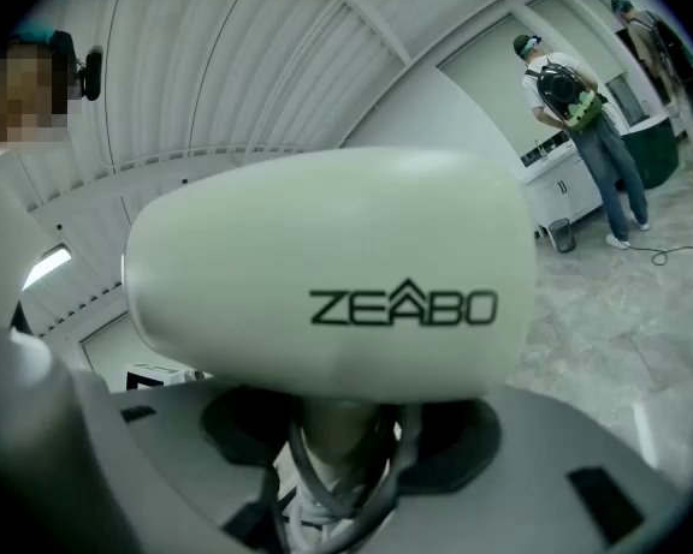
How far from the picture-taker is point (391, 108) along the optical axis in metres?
1.875

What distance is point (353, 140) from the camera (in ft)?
7.758

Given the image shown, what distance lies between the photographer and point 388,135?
6.832 feet

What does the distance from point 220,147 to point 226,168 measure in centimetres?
24.5

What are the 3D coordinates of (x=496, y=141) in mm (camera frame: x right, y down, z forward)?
(1706, -1559, 1411)

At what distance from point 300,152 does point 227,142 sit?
1.061m

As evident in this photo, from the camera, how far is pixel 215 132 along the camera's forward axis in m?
1.237

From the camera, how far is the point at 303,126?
73.70 inches

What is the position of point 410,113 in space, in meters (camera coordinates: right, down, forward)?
(0.818, -2.118, 1.789)

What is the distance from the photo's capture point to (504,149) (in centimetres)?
139.8

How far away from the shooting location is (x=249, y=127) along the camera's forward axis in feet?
4.696

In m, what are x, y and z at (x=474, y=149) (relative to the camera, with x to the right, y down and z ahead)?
(1.501, -1.504, 1.596)

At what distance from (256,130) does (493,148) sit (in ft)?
8.668

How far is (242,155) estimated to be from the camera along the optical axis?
1642 mm

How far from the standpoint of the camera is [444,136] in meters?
1.719
